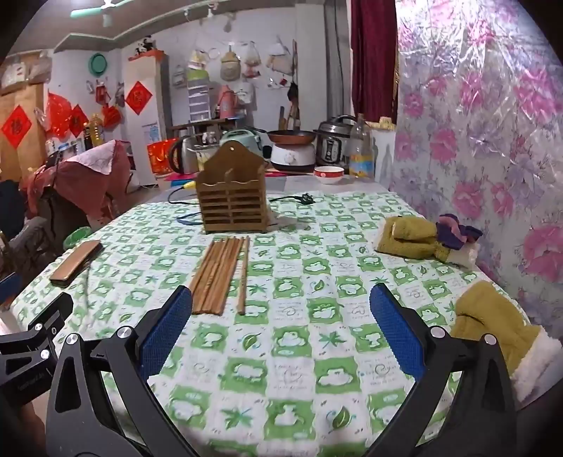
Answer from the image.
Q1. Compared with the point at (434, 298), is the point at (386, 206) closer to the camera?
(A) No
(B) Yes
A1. A

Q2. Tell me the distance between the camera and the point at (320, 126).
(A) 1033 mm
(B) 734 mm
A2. A

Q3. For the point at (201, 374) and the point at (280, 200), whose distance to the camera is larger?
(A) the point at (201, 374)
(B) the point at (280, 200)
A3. B

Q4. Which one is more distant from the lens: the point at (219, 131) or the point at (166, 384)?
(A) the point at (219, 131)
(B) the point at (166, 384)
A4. A

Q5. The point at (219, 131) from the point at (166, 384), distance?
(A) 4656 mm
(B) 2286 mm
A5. B

